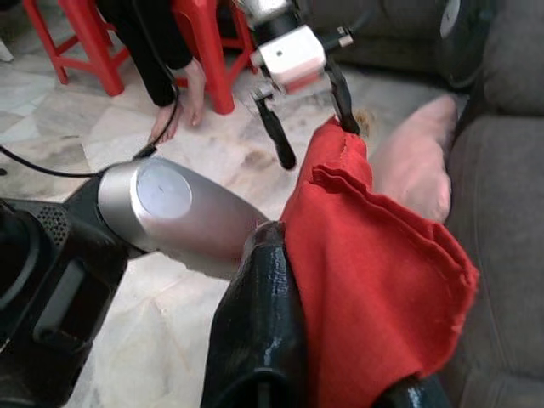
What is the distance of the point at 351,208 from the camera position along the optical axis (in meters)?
0.073

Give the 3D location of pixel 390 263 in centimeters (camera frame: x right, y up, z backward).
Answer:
(2.2, -1.2, -6.2)

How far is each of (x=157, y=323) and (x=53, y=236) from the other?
2.744 feet

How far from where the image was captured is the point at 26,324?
0.220 metres

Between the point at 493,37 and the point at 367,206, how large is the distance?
32.44 inches

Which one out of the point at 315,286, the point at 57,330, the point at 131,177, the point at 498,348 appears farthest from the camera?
the point at 498,348

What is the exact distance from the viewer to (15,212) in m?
0.243

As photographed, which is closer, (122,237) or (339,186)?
(339,186)

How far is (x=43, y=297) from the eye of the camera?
22.9 centimetres

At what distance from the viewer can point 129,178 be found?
0.306 m

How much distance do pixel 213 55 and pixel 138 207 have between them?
1.041 m

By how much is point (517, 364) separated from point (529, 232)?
0.196 metres

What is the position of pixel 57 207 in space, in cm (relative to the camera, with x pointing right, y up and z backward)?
(-16.5, -0.7, -26.6)

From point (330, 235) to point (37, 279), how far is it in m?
0.237

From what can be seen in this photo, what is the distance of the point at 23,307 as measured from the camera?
22.0 centimetres

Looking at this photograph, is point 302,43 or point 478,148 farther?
point 478,148

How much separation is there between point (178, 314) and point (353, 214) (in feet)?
3.389

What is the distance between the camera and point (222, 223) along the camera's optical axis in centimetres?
35.4

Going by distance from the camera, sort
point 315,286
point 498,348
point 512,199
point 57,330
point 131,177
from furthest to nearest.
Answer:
point 512,199
point 498,348
point 131,177
point 57,330
point 315,286

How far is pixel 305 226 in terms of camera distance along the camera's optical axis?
7.1cm

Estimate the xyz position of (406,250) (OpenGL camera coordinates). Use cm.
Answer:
(2.5, -0.9, -6.2)

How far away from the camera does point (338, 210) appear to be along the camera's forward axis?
2.84 inches

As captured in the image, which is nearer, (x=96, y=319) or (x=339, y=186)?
(x=339, y=186)
